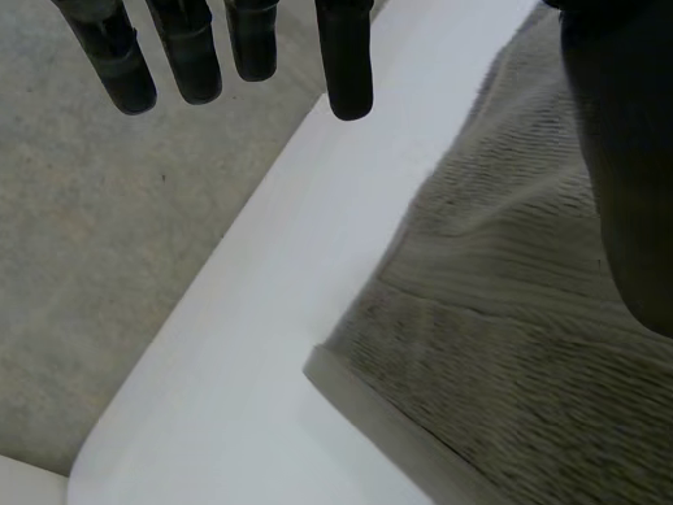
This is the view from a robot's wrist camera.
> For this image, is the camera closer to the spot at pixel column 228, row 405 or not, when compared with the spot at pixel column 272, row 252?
Yes
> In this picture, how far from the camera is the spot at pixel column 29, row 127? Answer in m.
Approx. 0.544 meters
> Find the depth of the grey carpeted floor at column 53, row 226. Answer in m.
Approx. 0.570 meters
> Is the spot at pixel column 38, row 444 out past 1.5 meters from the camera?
No
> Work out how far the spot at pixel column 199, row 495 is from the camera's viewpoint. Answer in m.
Approx. 0.343 meters
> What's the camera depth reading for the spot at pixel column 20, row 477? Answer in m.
Approx. 0.554 meters
